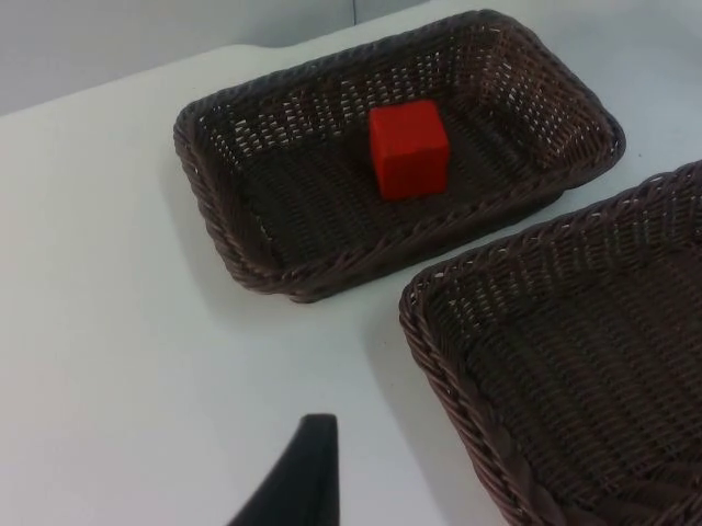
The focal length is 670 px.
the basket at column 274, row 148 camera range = 0.546 m
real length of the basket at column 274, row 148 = 0.294 m
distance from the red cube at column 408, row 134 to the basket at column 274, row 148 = 0.122 m
